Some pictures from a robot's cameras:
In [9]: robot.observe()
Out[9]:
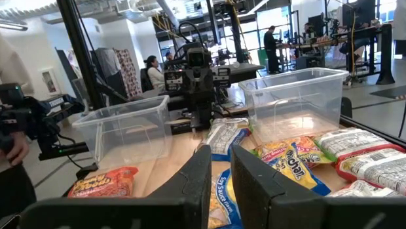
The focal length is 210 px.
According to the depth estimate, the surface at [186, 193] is 6.0 cm from the camera.
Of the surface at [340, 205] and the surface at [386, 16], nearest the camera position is the surface at [340, 205].
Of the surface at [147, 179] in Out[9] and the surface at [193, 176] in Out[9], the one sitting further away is the surface at [147, 179] in Out[9].
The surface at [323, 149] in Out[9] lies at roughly 43.5 cm from the camera.
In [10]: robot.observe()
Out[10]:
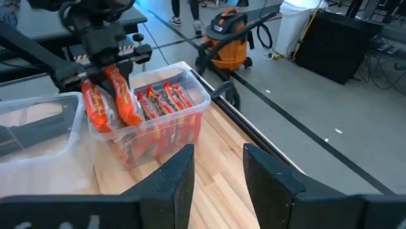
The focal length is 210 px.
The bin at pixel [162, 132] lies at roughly 46.4 cm from the camera.
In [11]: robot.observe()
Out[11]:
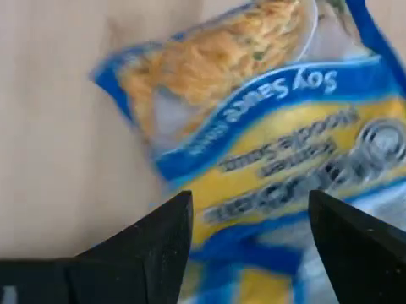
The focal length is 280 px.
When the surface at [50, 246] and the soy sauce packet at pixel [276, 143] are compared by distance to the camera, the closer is the soy sauce packet at pixel [276, 143].
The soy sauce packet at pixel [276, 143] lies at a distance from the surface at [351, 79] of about 4.4 cm.
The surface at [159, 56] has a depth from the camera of 12.8 cm.
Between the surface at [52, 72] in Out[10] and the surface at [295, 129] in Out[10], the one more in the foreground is the surface at [52, 72] in Out[10].
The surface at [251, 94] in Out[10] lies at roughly 205.9 cm from the camera.
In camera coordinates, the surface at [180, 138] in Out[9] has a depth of 72.6 cm.
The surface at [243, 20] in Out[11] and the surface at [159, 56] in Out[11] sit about 4.1 cm from each other.
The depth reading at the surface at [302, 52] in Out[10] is 230.5 cm.
